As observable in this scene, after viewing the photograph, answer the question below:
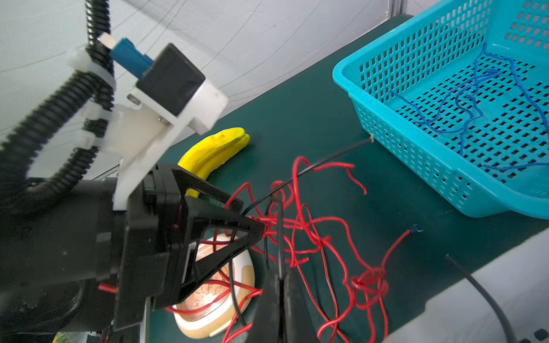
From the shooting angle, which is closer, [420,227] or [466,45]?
[420,227]

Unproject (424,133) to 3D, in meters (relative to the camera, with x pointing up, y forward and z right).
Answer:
(0.034, 0.184, 0.142)

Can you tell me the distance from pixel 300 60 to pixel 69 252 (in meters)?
0.541

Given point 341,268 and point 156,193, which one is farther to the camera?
point 341,268

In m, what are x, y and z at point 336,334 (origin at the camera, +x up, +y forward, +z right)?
(-0.159, 0.211, 0.065)

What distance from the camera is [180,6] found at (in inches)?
14.42

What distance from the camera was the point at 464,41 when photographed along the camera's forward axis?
0.326m

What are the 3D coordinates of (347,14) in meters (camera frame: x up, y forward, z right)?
(0.367, 0.482, 0.182)

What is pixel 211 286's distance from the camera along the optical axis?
9.85 inches

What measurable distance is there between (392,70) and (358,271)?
0.287 m

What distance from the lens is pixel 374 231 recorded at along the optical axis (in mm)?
250

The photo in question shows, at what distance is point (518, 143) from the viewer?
0.804ft

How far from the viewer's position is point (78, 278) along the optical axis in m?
0.111

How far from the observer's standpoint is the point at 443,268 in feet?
0.686

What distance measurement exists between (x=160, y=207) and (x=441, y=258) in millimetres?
275

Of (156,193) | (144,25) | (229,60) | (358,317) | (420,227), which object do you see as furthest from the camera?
(229,60)

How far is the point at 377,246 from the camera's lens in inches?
9.46

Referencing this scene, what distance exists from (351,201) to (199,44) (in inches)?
16.15

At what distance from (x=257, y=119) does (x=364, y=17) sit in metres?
0.385

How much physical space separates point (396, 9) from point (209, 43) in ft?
1.596

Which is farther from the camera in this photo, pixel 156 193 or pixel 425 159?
pixel 425 159

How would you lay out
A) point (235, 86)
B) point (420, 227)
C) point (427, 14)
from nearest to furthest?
point (420, 227)
point (427, 14)
point (235, 86)

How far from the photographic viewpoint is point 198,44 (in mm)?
412
